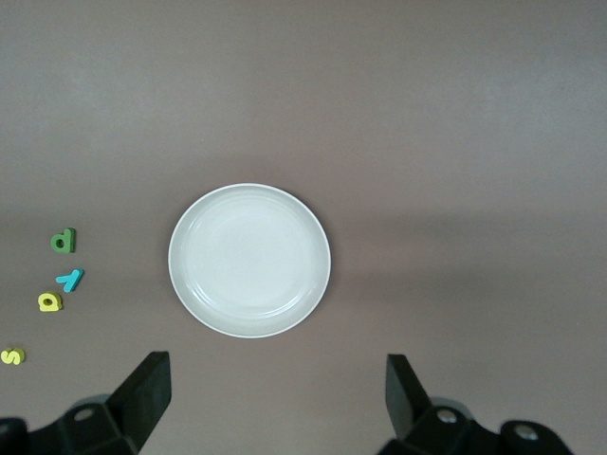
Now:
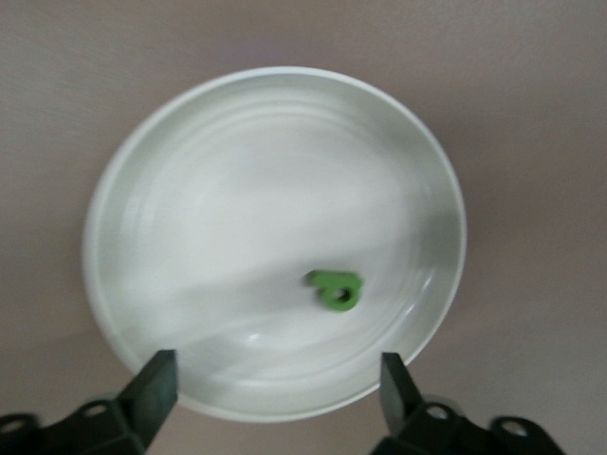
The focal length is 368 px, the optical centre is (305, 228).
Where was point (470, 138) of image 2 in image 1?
[347, 230]
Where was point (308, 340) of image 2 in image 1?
[251, 303]
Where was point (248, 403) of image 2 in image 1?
[214, 322]
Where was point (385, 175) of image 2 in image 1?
[302, 236]
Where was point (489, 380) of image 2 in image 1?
[341, 358]
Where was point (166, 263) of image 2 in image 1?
[199, 247]
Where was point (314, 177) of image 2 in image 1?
[271, 228]
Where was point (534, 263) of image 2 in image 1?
[373, 300]
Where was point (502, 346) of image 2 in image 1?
[351, 340]
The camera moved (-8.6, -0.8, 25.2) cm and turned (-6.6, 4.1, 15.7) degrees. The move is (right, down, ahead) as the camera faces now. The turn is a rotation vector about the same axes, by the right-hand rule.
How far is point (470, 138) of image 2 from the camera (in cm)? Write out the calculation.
Same point in image 1: (347, 230)
Lens distortion: small
Without the rotation = (347, 230) rotated by (6.6, -4.1, -15.7) degrees = (314, 180)
Disparity in x = 314 - 470 = -156 px
Pixels from centre = 314 - 305 = 9 px
Depth = (focal length · move right - pixels from centre · move ahead) / disparity = (368 · (-8.6) - 9 · 25.2) / (-156) = (-3164.8 - 226.8) / (-156) = -3391.6 / (-156) = 21.7 cm
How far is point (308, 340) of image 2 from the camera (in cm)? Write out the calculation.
Same point in image 1: (251, 303)
Lens distortion: small
Without the rotation = (251, 303) rotated by (6.6, -4.1, -15.7) degrees = (242, 276)
Disparity in x = 242 - 308 = -66 px
Pixels from centre = 242 - 305 = -63 px
Depth = (focal length · move right - pixels from centre · move ahead) / disparity = (368 · (-8.6) - (-63) · 25.2) / (-66) = (-3164.8 - (-1587.6)) / (-66) = -1577.2 / (-66) = 23.9 cm
